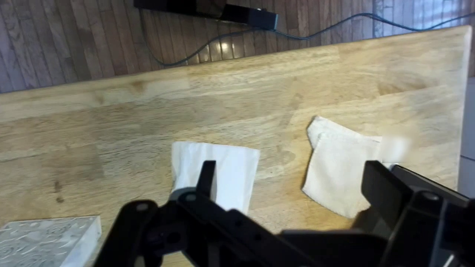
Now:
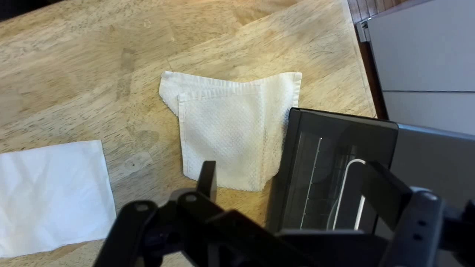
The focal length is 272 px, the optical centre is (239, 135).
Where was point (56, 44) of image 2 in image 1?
[258, 81]
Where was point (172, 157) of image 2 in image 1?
[297, 174]
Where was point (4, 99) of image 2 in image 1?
[215, 108]
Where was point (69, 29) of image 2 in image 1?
[270, 73]
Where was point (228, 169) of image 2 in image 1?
[333, 195]
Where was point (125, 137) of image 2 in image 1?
[273, 152]
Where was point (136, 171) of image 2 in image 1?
[271, 177]
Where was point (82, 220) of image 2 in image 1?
[229, 199]
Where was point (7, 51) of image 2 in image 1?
[229, 79]
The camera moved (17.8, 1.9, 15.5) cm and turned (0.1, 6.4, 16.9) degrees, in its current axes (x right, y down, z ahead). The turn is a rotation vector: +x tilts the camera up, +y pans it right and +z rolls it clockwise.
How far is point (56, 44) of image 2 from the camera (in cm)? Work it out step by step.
In image 1: (258, 81)
Lens distortion: small
Without the rotation = (258, 81) rotated by (-0.1, -6.4, -16.9) degrees = (212, 83)
Parallax in x = 212 − 56 = 156 px
Pixels from centre = 212 − 239 = -27 px
Depth = (focal length × move right − pixels from centre × move ahead) ÷ parallax = (272 × 17.8 − (-27) × 15.5) ÷ 156 = (4841.6 − (-418.5)) ÷ 156 = 5260.1 ÷ 156 = 33.7 cm
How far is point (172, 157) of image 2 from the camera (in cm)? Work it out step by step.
In image 1: (297, 174)
Lens distortion: small
Without the rotation = (297, 174) rotated by (-0.1, -6.4, -16.9) degrees = (275, 160)
Parallax in x = 275 − 172 = 103 px
Pixels from centre = 275 − 239 = 36 px
Depth = (focal length × move right − pixels from centre × move ahead) ÷ parallax = (272 × 17.8 − 36 × 15.5) ÷ 103 = (4841.6 − 558) ÷ 103 = 4283.6 ÷ 103 = 41.6 cm
